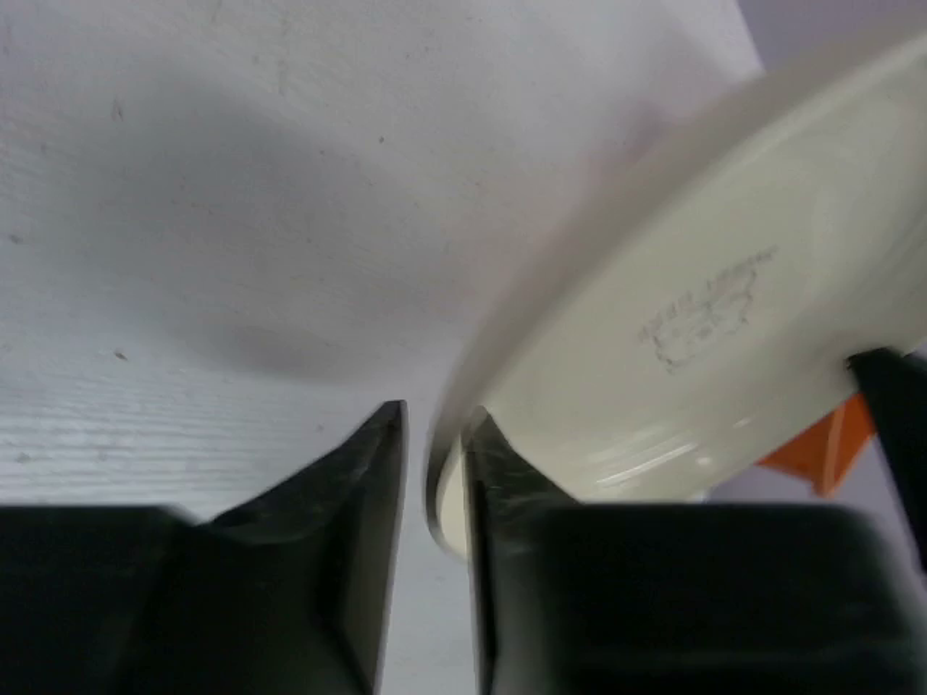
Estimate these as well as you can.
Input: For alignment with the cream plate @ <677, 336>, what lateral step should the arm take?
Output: Right by 2.9 inches
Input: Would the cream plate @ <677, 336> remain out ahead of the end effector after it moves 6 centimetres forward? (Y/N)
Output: N
